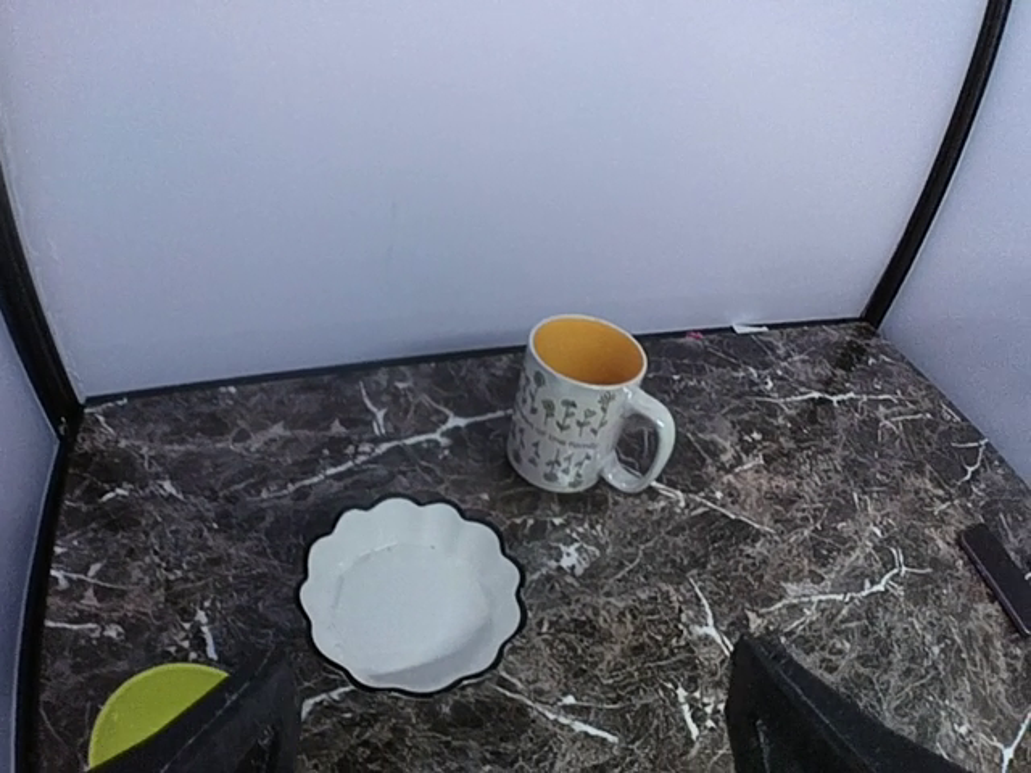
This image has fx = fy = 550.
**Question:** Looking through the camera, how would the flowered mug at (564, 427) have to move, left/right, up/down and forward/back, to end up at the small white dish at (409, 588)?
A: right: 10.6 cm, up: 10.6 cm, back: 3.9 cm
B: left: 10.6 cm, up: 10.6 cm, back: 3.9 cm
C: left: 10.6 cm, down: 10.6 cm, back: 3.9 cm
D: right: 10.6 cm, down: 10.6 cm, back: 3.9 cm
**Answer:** C: left: 10.6 cm, down: 10.6 cm, back: 3.9 cm

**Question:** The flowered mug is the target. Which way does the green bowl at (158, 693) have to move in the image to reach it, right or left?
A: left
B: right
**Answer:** B: right

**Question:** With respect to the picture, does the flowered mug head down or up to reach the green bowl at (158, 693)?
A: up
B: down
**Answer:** B: down

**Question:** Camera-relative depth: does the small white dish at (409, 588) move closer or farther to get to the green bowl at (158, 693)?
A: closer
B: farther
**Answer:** A: closer

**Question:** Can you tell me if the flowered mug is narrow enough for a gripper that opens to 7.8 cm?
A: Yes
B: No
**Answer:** B: No

